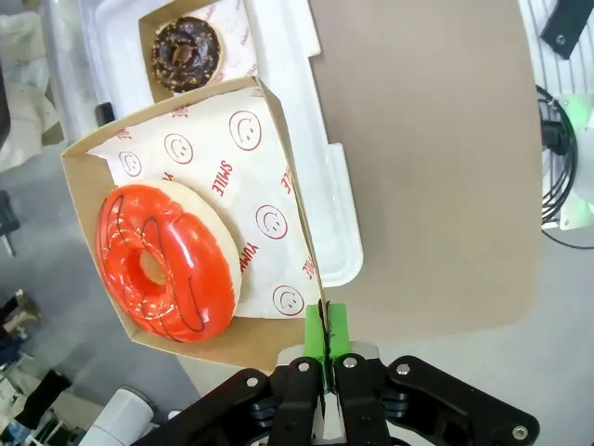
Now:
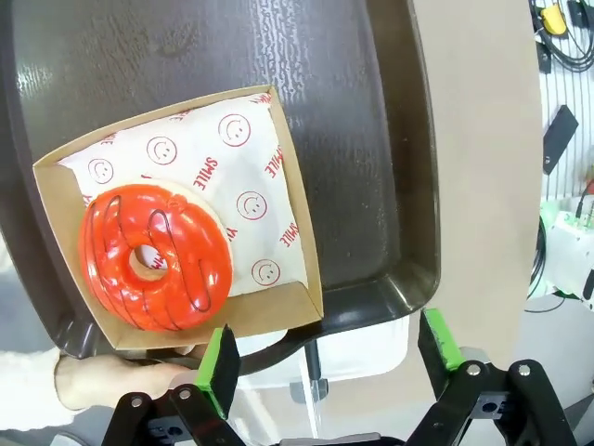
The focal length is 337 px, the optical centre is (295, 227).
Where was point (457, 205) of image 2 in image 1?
[400, 64]
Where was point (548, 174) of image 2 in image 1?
[565, 58]
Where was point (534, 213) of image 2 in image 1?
[525, 77]
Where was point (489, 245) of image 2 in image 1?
[463, 118]
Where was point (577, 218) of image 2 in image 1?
out of view
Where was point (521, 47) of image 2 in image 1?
out of view
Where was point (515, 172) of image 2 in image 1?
[479, 21]
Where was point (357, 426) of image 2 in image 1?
hidden
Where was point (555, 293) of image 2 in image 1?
out of view
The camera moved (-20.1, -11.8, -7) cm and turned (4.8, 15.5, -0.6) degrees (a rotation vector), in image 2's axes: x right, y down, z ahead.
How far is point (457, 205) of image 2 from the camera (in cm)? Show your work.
Same point in image 1: (400, 64)
Lens distortion: too large to triangulate
Depth: about 43.0 cm
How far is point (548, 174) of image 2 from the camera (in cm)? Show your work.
Same point in image 1: (565, 58)
Lens distortion: too large to triangulate
Depth: about 54.9 cm
